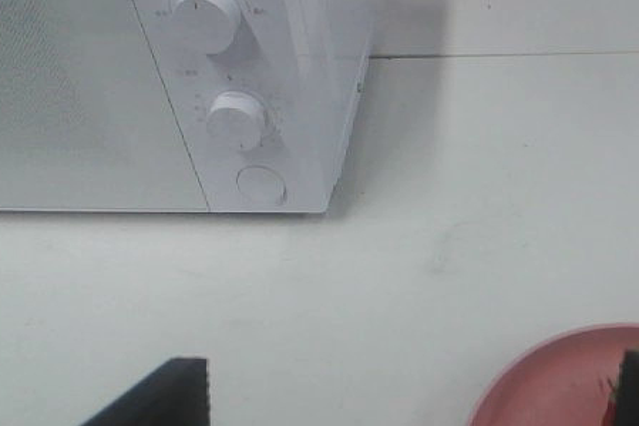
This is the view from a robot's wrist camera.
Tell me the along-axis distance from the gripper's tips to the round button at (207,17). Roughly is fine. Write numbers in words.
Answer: Thirty-three centimetres
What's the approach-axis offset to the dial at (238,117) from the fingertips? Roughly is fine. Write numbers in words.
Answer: Thirty-six centimetres
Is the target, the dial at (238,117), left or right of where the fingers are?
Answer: Left
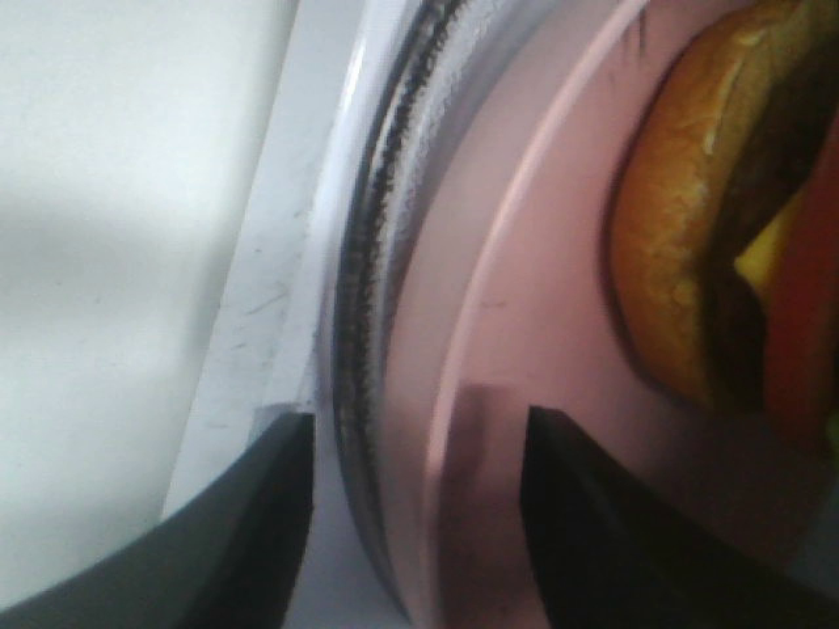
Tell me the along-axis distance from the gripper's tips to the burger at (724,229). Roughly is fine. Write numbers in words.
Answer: Three centimetres
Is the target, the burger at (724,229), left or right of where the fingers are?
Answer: Right
